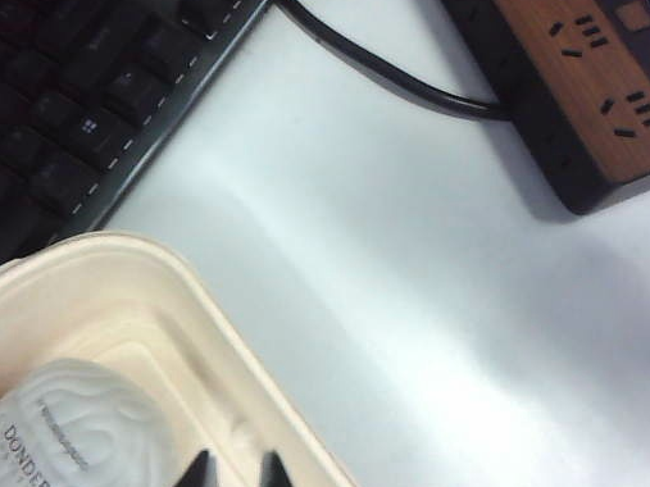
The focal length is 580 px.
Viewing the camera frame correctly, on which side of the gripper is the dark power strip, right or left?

Right

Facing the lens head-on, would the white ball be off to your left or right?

Right

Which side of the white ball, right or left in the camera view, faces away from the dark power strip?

Left

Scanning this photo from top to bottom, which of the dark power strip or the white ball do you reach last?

The white ball

